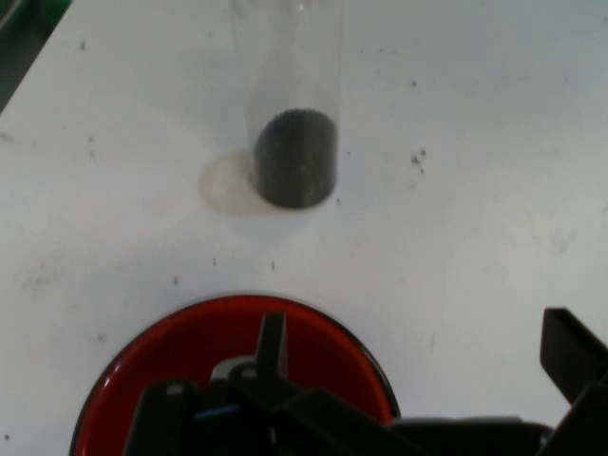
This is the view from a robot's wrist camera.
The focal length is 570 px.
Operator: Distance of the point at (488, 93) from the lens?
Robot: about 49.8cm
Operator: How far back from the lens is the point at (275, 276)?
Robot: about 39.3cm
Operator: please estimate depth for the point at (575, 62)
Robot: about 51.9cm
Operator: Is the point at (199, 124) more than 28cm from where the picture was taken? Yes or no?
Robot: yes
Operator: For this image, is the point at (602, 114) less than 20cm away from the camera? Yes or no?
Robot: no
